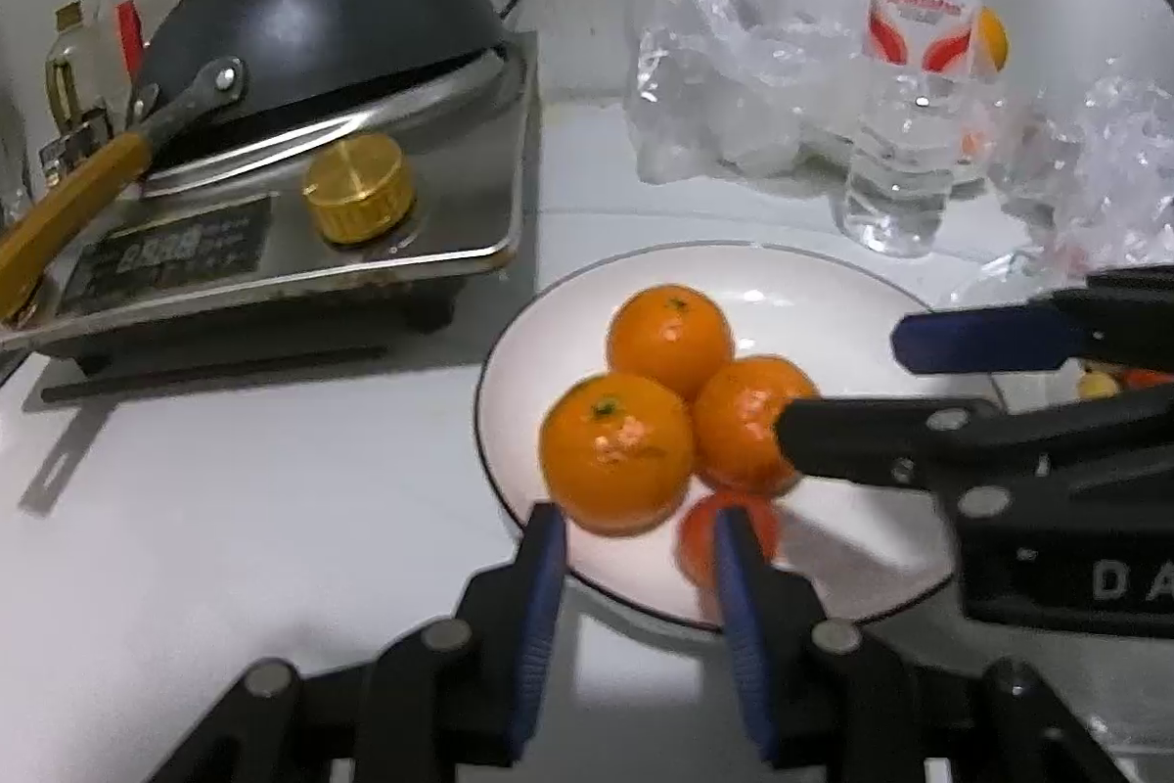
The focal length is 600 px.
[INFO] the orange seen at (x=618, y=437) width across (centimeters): 4.2
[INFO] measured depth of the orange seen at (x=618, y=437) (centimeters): 15.3
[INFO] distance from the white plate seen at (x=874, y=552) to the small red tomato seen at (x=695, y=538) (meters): 0.058
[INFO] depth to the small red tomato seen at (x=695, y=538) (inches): 5.8
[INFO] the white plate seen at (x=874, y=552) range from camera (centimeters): 16.1
